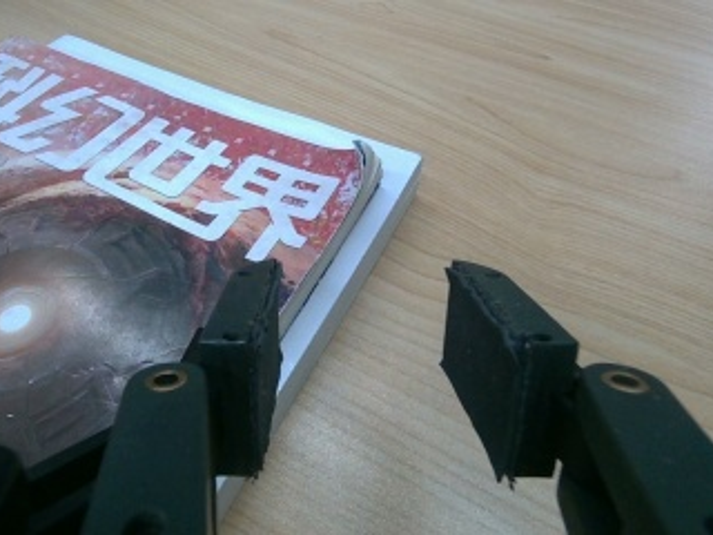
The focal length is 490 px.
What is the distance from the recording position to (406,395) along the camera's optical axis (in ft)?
0.507

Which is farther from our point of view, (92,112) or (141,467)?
(92,112)

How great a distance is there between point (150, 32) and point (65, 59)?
0.073 meters

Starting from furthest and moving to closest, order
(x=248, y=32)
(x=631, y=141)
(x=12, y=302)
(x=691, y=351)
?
(x=248, y=32) → (x=631, y=141) → (x=691, y=351) → (x=12, y=302)

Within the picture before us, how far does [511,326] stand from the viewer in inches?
3.01

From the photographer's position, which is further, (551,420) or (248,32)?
(248,32)

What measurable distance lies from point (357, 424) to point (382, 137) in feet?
0.428

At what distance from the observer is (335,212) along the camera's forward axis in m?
0.153

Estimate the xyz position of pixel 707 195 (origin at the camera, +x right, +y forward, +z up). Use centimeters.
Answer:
(14.7, 21.3, 3.0)

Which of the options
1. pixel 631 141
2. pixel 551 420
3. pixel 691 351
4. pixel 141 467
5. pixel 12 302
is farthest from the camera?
pixel 631 141

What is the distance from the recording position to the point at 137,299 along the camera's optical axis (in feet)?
0.444

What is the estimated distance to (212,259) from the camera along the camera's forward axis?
0.476 feet

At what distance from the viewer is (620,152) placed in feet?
0.739

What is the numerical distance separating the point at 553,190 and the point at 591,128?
0.162 ft

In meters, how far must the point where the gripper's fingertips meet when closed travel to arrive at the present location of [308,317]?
0.038

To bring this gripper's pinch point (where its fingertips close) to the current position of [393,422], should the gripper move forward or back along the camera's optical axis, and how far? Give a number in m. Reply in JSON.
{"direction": "forward", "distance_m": 0.037}

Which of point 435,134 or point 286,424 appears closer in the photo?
point 286,424

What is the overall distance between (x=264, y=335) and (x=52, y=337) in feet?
0.275

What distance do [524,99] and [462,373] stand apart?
0.632 feet

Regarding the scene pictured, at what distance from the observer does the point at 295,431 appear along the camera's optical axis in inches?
5.73

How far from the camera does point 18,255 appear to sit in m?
0.140

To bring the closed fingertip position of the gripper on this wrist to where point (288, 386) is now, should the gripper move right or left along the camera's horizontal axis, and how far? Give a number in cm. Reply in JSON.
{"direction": "left", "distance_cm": 2.1}

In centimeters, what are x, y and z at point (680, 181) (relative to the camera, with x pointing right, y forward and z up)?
(13.9, 21.7, 3.7)

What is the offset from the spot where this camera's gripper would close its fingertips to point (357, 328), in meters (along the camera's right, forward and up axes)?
(-0.001, 0.054, -0.015)

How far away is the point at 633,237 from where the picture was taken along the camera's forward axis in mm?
197

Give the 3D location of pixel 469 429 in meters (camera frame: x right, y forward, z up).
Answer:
(0.034, 0.150, -0.049)

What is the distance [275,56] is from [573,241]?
173 millimetres
